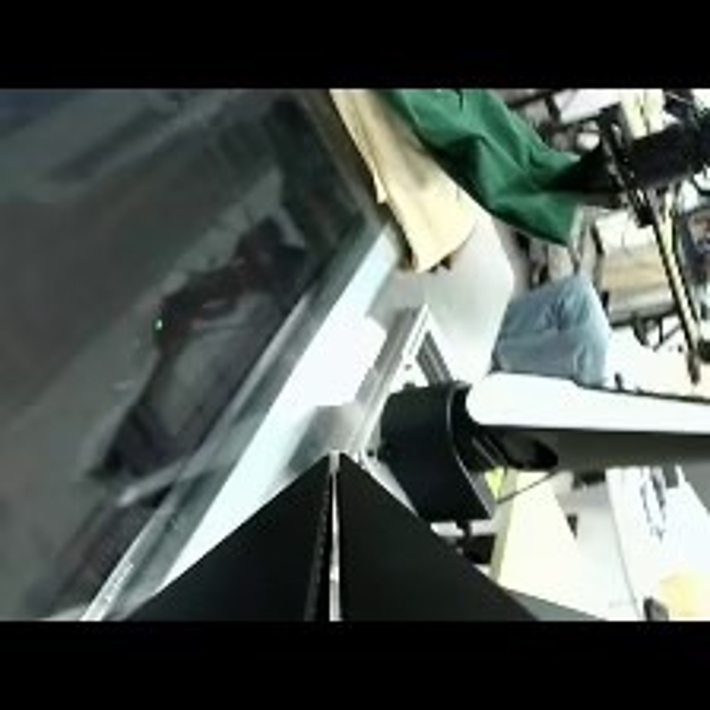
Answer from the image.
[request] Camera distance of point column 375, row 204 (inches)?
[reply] 33.2 in
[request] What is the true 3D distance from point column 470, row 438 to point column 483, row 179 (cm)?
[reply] 29.0 cm
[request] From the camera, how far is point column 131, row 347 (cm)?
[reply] 51.9 cm
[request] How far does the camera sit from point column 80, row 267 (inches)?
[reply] 19.4 in
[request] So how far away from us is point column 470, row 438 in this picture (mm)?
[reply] 669 mm
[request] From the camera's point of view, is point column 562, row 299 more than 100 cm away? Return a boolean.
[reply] True
